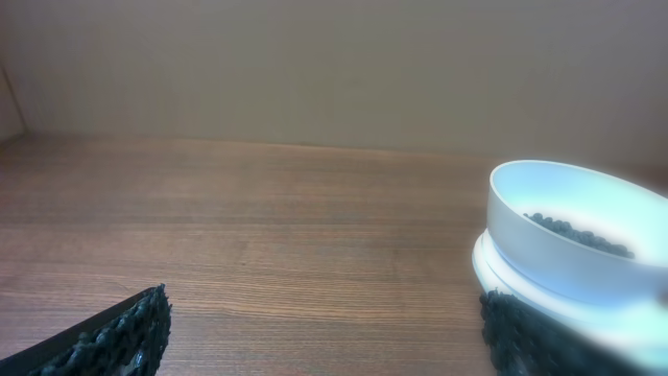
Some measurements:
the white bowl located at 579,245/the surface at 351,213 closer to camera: The white bowl located at 579,245.
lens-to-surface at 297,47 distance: 54.3 cm.
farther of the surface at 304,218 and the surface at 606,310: The surface at 304,218.
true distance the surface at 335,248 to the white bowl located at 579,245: 22.3 cm.
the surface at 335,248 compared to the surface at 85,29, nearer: The surface at 335,248.
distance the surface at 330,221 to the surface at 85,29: 49.6 cm.
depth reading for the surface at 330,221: 41.8 cm.
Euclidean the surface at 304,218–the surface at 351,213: 6.1 cm.
